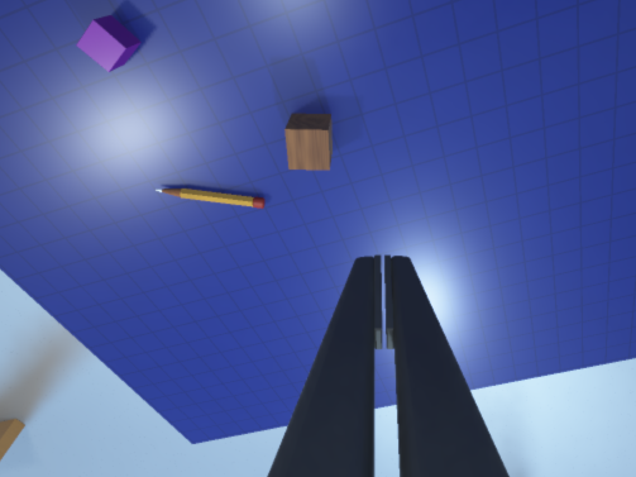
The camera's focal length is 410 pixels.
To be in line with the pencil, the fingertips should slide 153 mm left.
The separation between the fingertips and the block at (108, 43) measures 288 mm.
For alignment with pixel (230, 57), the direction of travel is left.
